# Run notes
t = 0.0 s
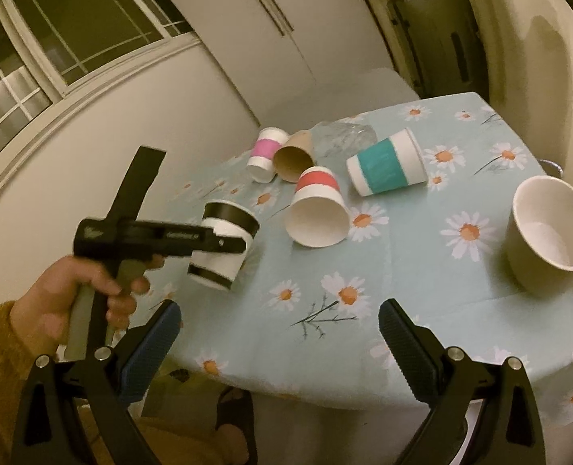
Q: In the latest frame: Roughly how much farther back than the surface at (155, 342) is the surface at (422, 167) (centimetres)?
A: Roughly 16.1 centimeters
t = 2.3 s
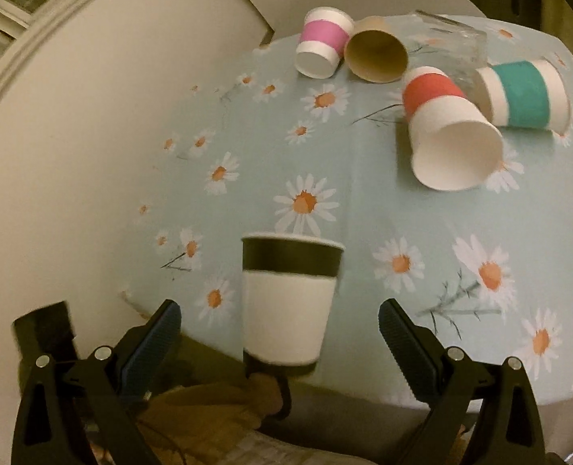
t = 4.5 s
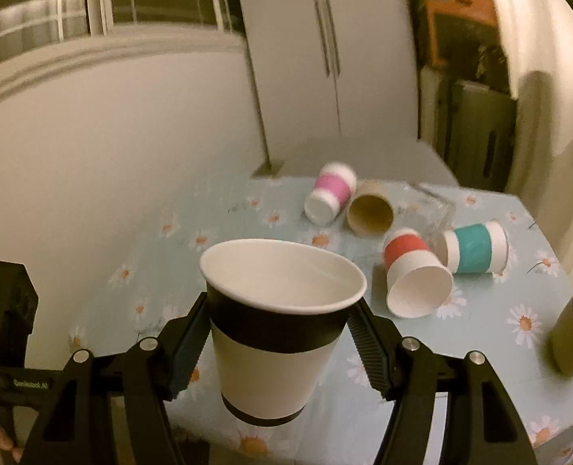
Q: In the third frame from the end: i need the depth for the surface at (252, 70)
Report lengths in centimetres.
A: Roughly 134.4 centimeters
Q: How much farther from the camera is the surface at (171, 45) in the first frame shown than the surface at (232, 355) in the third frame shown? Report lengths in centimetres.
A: 89.9 centimeters
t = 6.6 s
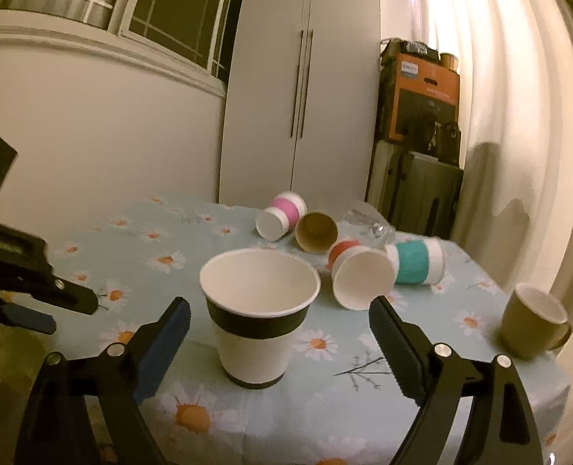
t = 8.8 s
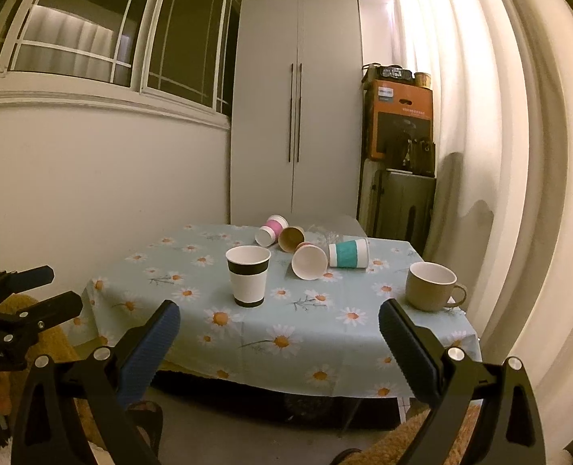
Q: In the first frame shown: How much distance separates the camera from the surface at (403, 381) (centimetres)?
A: Roughly 16.1 centimeters
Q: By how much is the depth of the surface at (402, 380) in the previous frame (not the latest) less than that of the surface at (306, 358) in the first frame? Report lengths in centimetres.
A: 14.6 centimeters
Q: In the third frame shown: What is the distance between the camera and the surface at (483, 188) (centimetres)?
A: Roughly 87.4 centimeters
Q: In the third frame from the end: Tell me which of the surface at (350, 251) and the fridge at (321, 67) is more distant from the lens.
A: The fridge at (321, 67)
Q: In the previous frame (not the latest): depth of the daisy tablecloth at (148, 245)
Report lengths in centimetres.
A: Roughly 35.5 centimeters
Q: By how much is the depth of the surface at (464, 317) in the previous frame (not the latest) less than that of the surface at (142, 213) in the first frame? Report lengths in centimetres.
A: 59.5 centimeters
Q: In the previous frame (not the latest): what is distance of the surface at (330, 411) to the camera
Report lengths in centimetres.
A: Roughly 14.6 centimeters
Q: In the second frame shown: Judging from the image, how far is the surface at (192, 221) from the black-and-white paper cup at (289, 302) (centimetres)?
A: Roughly 20.5 centimeters
